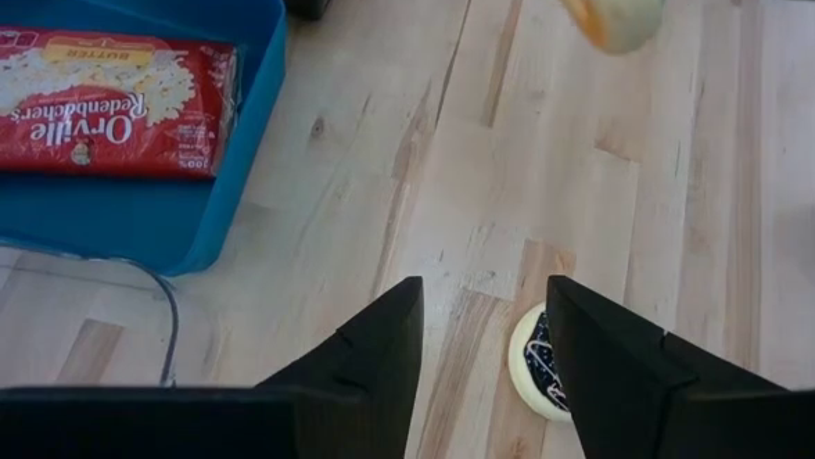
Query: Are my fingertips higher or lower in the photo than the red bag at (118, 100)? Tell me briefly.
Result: In the photo, the fingertips appear lower than the red bag at (118, 100).
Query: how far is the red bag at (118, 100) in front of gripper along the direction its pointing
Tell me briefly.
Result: About 0.188 m along the axis.
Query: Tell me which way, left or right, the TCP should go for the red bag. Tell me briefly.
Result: Left for the red bag.
